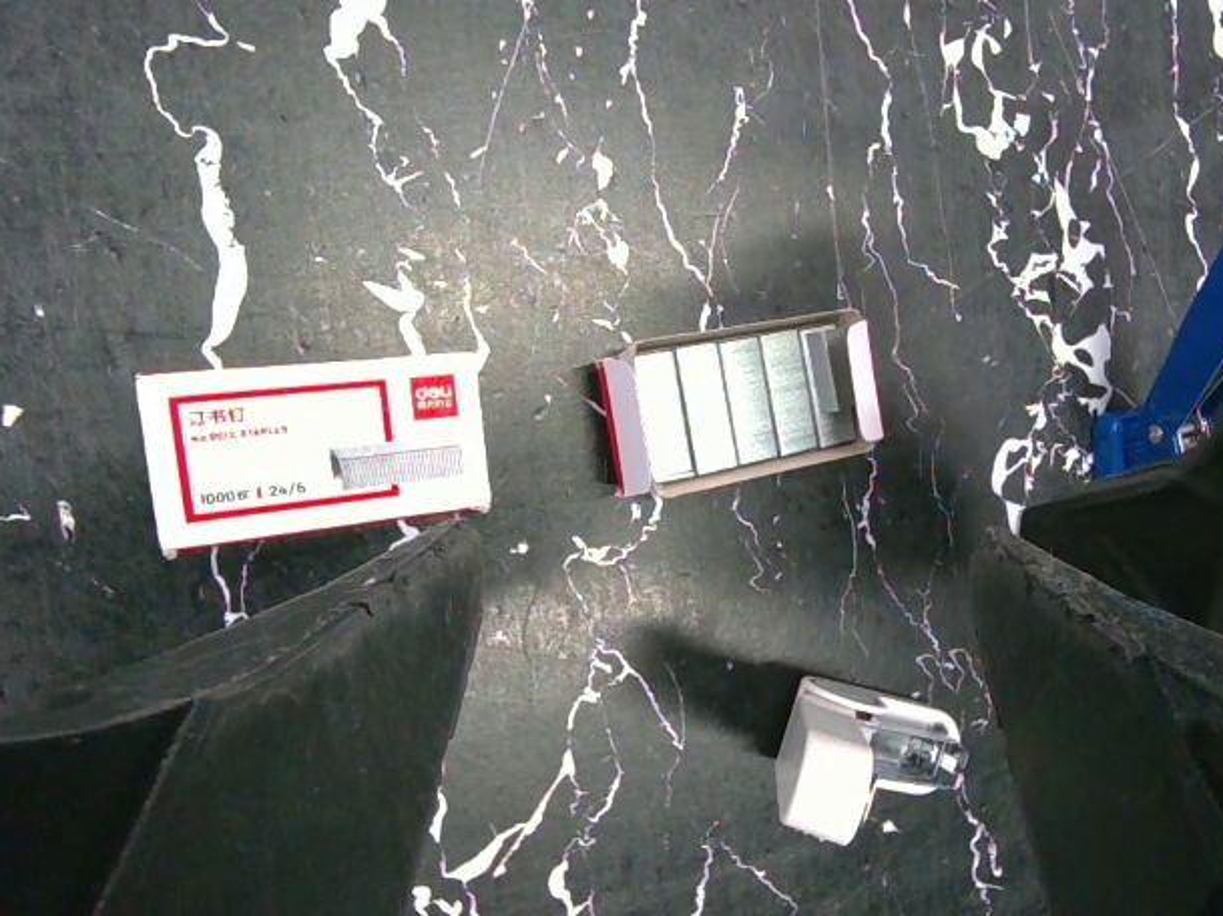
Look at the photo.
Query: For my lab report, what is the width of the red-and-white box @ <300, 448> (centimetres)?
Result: 3.6 cm
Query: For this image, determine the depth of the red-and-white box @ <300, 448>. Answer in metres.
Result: 0.189 m
